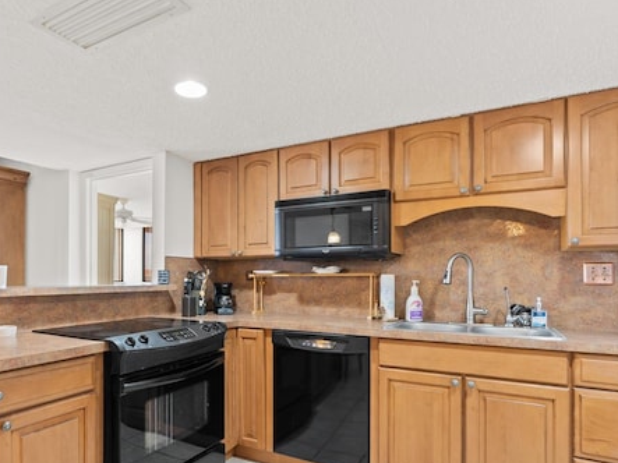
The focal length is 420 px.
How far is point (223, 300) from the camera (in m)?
3.164
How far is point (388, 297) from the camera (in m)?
2.684
